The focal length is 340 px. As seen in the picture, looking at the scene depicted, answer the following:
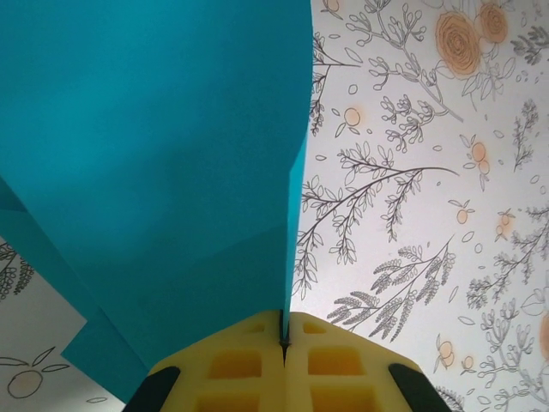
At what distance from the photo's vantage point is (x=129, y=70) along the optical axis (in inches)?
3.14

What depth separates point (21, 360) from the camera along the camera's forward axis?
102 millimetres

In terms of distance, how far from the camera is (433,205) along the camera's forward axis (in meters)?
0.180

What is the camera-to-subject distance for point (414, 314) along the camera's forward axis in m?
0.170

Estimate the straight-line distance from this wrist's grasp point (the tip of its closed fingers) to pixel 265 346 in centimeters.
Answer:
2.4

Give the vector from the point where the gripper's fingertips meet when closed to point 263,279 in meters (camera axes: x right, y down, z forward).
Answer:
(-0.006, -0.013, 0.004)

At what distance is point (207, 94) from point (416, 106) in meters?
0.135

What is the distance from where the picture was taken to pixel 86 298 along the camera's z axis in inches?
3.92

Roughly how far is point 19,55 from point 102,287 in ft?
0.193

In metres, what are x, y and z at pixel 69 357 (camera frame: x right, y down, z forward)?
(-0.067, 0.048, 0.106)

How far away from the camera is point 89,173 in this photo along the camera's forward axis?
82 millimetres

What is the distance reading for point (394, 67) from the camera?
174 mm

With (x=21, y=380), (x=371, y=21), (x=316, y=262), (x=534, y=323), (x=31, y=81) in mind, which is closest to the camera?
(x=31, y=81)

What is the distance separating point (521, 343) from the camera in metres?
0.206

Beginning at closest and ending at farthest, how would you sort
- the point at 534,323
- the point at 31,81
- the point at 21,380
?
the point at 31,81
the point at 21,380
the point at 534,323

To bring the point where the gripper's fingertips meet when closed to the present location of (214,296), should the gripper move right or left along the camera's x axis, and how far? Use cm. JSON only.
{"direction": "left", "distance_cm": 2.0}

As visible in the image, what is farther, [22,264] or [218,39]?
[22,264]

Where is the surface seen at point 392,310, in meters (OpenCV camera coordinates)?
(0.057, 0.051, 0.164)

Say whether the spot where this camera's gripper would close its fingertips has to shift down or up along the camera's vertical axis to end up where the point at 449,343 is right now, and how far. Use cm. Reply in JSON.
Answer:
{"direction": "down", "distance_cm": 4.0}

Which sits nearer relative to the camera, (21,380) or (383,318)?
(21,380)

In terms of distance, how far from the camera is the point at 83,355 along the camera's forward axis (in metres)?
0.106

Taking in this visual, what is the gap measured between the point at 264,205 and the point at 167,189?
0.026m

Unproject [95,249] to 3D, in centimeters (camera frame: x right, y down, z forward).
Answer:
(-4.8, 1.1, 8.7)

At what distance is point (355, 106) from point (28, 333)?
15.7 cm

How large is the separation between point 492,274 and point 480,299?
18mm

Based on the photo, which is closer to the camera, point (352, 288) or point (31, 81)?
point (31, 81)

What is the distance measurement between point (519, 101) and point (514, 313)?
138 mm
